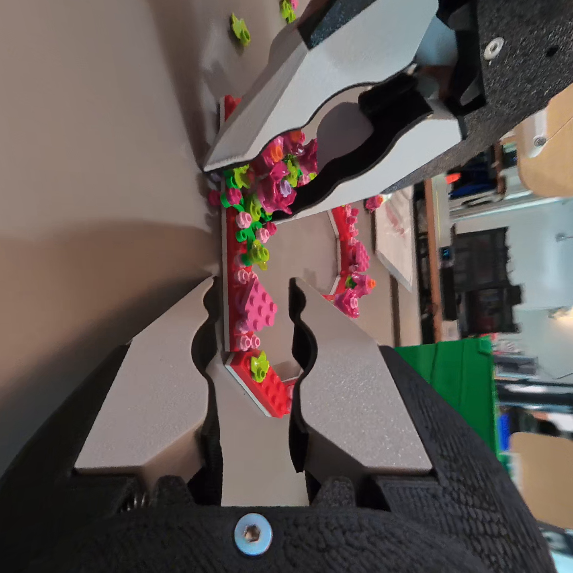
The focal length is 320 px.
depth reading for point (156, 205): 130mm.
point (401, 308) → point (101, 370) length: 452mm.
camera-to-point (120, 180) distance: 117mm.
est. distance the plain beige tabletop at pixel (37, 132) to the green bin at pixel (450, 379): 366mm.
